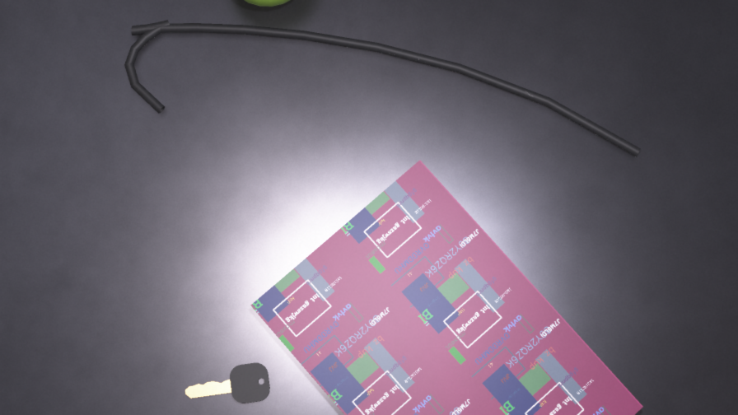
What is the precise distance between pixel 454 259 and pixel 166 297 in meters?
0.192

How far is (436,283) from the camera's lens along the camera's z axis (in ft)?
2.749

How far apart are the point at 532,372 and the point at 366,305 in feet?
0.380

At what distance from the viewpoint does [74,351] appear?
841 millimetres

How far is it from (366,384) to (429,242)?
10.2cm

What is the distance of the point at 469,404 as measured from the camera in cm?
82.3

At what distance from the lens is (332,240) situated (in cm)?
84.3

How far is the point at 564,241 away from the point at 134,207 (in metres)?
0.290

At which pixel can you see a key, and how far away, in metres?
[237, 384], 0.834 metres

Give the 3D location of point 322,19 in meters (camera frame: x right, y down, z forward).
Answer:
(-0.032, -0.130, 0.885)

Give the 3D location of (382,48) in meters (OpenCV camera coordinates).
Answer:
(0.009, -0.109, 0.874)

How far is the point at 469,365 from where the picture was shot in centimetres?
82.8

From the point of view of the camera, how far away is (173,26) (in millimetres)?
876

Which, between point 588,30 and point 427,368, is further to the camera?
point 588,30

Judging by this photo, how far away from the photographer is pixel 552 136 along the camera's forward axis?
87.0cm

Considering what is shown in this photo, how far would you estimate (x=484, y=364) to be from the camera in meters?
0.828

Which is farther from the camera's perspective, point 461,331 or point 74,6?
point 74,6

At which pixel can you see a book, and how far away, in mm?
[432,319], 834 mm
